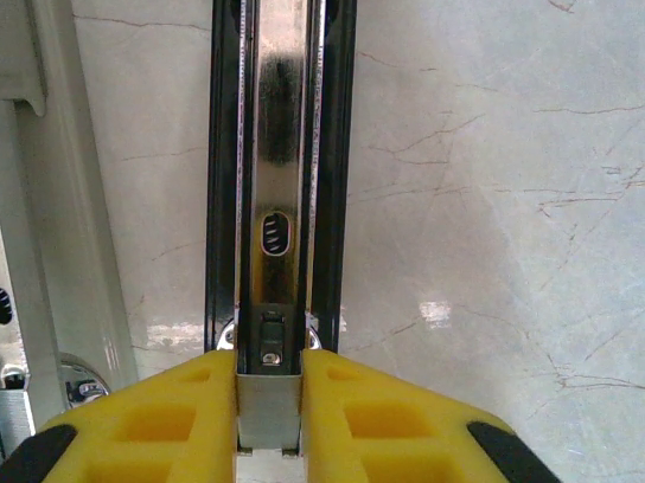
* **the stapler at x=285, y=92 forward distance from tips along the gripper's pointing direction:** 2.2 cm.
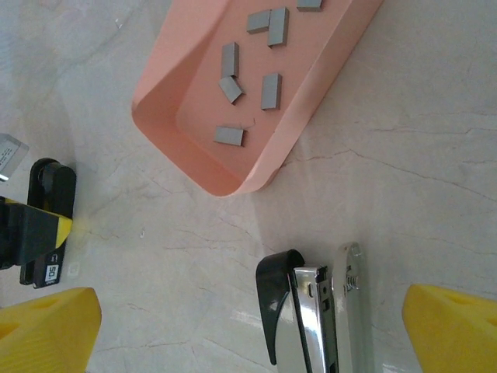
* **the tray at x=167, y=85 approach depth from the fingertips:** 19.7 cm.
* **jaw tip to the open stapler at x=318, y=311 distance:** 9.5 cm.
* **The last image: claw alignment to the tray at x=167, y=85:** Left 6.7 cm and up 3.6 cm.
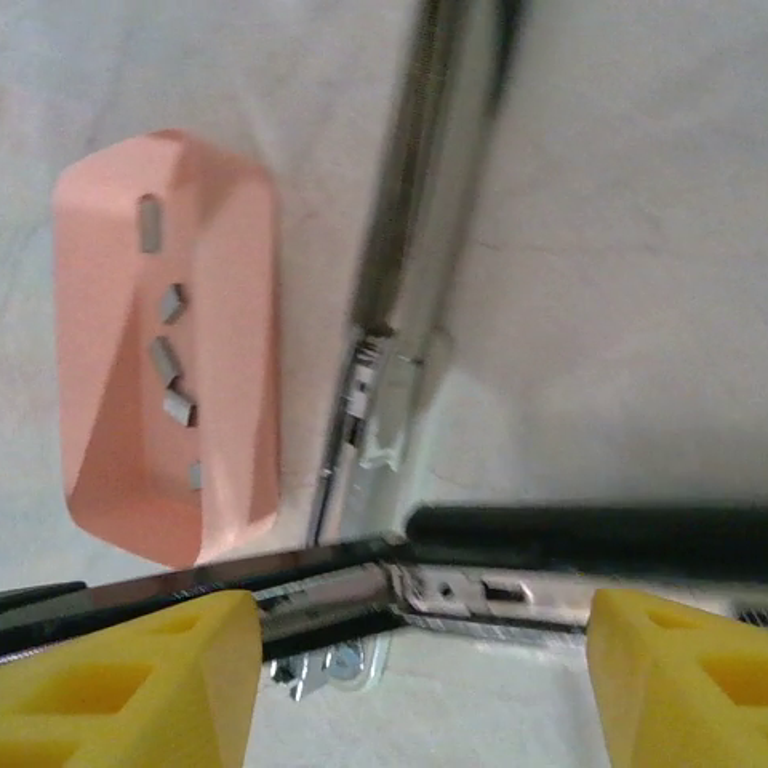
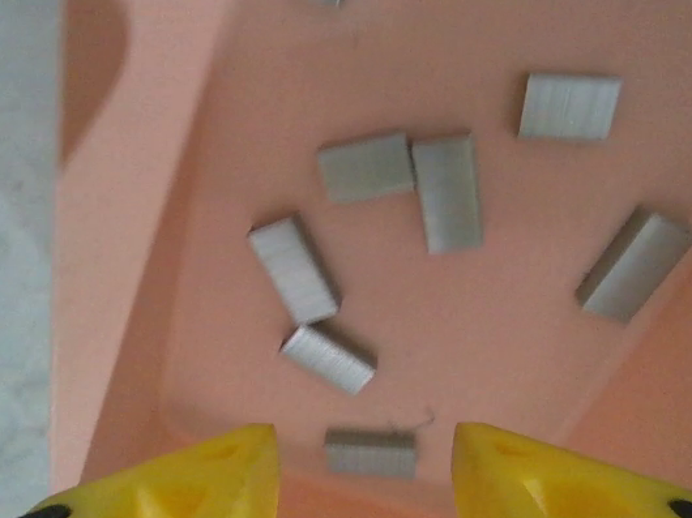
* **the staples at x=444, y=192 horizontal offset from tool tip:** Right 1.8 cm.
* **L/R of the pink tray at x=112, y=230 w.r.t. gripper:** Left.
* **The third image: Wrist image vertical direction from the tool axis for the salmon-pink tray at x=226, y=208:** Up.
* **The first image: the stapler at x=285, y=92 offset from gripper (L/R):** Right 0.3 cm.
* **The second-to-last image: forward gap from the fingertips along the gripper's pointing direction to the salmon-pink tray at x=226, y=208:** 18.5 cm.
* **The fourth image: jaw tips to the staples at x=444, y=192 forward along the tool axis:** 3.8 cm.
